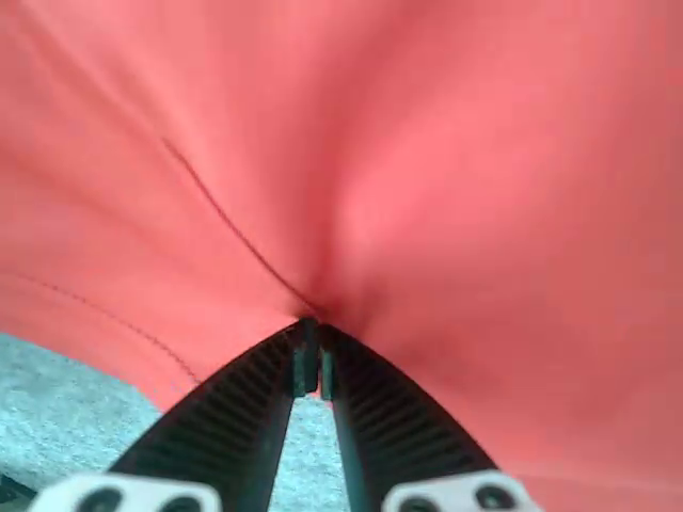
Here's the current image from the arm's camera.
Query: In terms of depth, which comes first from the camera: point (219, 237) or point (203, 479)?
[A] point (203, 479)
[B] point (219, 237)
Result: A
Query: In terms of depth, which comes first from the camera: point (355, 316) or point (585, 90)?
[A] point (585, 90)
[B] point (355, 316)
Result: A
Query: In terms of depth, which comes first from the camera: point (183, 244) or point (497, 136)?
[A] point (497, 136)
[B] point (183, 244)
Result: A
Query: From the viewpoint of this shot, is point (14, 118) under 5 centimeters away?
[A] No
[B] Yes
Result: A
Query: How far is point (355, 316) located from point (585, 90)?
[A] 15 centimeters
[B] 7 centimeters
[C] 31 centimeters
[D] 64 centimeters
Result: B
